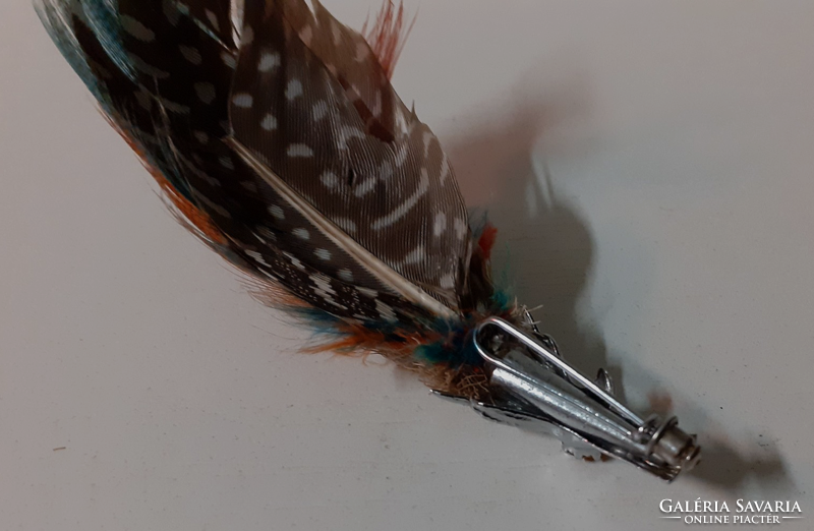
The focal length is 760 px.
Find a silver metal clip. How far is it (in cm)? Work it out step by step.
Location: (572, 403)
Edges: (474, 340), (690, 468)
Apparent size = sqrt((690 - 474)^2 + (468 - 340)^2) = 251 px
Actual size ≈ 3.1 cm
Depth = focal length * actual size / apparent size = 760 * 3.1 / 251 = 9.4 cm
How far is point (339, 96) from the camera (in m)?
0.098
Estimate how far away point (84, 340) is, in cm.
11.9
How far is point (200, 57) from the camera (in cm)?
9.4
